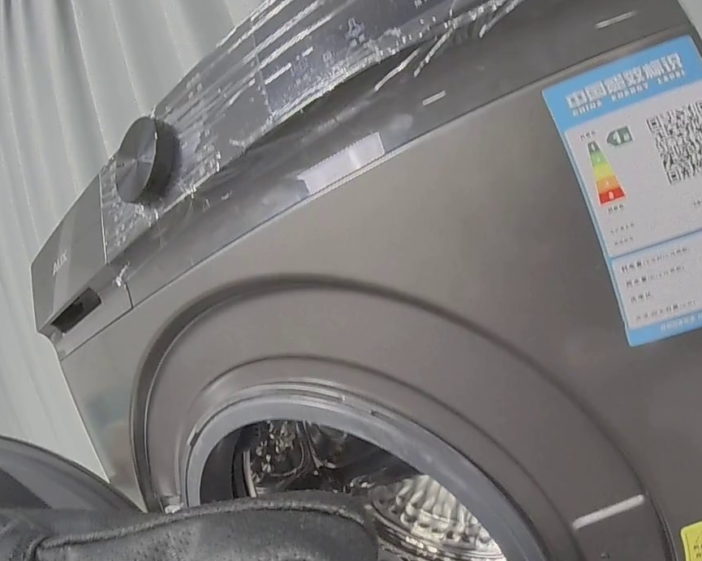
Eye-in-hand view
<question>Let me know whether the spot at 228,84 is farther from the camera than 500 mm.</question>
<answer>no</answer>
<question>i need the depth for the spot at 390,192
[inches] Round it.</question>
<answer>8 in</answer>
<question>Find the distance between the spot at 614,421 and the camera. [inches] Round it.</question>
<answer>7 in</answer>
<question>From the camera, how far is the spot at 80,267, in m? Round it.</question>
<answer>0.34 m</answer>
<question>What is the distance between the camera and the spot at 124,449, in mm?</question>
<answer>386 mm</answer>
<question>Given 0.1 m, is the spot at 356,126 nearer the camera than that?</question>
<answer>no</answer>
